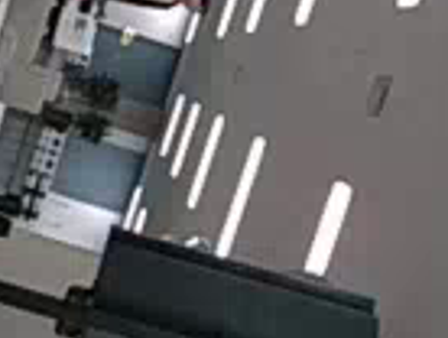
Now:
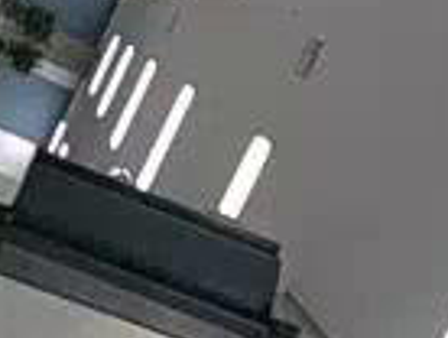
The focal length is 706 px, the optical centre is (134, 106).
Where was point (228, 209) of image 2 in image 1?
[315, 266]
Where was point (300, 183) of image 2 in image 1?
[388, 227]
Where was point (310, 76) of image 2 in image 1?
[382, 114]
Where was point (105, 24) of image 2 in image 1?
[169, 84]
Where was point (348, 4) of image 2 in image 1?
[411, 36]
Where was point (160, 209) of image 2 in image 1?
[242, 275]
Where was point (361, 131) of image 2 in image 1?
[445, 166]
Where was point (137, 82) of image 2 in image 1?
[207, 139]
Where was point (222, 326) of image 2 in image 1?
out of view
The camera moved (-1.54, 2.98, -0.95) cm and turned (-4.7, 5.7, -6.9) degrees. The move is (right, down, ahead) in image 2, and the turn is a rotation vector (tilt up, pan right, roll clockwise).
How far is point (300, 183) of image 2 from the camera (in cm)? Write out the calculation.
Match in image 1: (388, 227)
Lens distortion: small
Corrected for the turn = (388, 227) rotated by (4.7, -5.7, 6.9) degrees = (297, 190)
Parallax in y = 190 − 183 = 7 px, too small to triangulate
Depth ≈ 352.4 cm
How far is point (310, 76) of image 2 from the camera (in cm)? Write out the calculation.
Match in image 1: (382, 114)
Lens distortion: small
Corrected for the turn = (382, 114) rotated by (4.7, -5.7, 6.9) degrees = (307, 81)
Parallax in y = 81 − 76 = 5 px, too small to triangulate
Depth ≈ 394.7 cm
